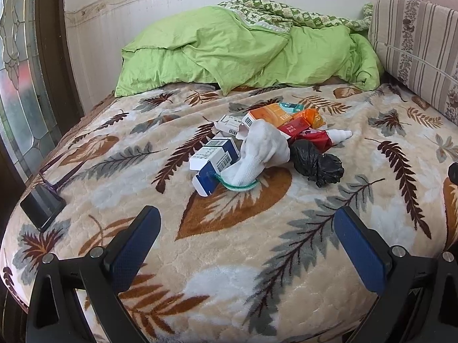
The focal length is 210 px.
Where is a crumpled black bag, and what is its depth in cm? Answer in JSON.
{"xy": [316, 164], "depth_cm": 25.5}
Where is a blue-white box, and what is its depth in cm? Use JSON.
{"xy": [213, 159], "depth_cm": 27.5}
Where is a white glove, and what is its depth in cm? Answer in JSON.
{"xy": [266, 146], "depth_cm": 24.5}
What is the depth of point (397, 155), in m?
0.30
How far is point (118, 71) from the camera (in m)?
0.91
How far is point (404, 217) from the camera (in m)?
0.20
